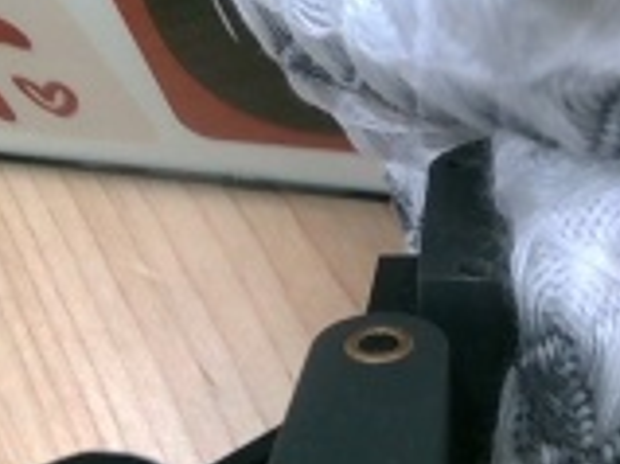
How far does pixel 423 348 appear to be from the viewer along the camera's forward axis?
7.2 centimetres

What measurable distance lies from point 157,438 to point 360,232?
0.05 meters

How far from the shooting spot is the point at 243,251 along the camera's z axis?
0.564 feet

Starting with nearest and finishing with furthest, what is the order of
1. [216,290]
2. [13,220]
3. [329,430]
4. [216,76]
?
[329,430] → [216,76] → [216,290] → [13,220]

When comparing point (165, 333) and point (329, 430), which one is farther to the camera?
point (165, 333)

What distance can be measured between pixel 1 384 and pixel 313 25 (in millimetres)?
135

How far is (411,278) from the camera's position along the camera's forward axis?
0.09 metres

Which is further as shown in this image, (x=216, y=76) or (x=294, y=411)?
(x=216, y=76)

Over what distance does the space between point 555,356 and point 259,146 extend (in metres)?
0.09

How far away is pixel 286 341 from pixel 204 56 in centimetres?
5.6

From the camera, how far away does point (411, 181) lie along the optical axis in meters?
0.10

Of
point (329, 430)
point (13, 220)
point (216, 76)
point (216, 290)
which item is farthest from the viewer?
point (13, 220)

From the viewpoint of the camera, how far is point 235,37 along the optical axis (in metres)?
0.13

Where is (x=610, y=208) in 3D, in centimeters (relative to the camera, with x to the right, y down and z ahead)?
(2.7, -0.2, 7.2)

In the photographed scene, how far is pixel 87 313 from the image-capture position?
0.604 ft

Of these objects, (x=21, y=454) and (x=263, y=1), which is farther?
(x=21, y=454)

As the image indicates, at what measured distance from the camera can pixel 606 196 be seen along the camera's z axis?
0.238 ft

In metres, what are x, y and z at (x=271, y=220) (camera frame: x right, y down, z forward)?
(-0.007, -0.002, 0.171)

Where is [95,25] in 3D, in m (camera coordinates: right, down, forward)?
(-0.033, -0.033, 0.141)

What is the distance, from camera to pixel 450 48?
0.07 metres

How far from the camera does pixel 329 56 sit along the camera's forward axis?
0.08 meters

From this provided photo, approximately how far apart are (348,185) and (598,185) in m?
0.09
